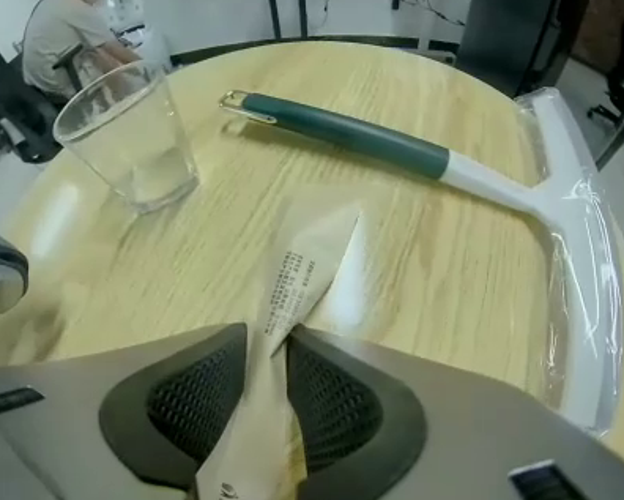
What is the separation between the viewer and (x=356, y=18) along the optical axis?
6.931 feet

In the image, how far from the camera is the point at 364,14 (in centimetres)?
207.6

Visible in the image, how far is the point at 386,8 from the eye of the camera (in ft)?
6.552

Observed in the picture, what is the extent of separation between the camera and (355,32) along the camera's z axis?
2.265 m
